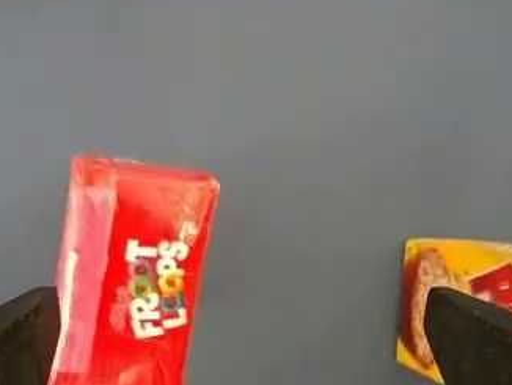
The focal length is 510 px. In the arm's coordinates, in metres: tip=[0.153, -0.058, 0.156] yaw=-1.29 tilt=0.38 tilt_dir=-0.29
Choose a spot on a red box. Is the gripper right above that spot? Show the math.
Red box: at (134, 278)
Where the gripper would land: (200, 278)
Error right in the image ≈ -0.021 m
Error up in the image ≈ 0.001 m
Image right, in the arm's axes = (cos(yaw), sin(yaw)) = (cos(-1.29), sin(-1.29)) = (0.277, -0.961)
Image up, in the arm's axes = (-sin(yaw), cos(yaw)) = (0.961, 0.277)
Move = error right × image right + error up × image up = -0.021 × (0.277, -0.961) + 0.001 × (0.961, 0.277) = (-0.005, 0.020) m
Target = tip + move = (0.153, -0.058) + (-0.005, 0.020) = (0.148, -0.038) m
Length of the move = √((-0.005)² + 0.020²) = 0.021 m
Lined up (within 0.02 m)? 0.021 ≥ 0.02, so no
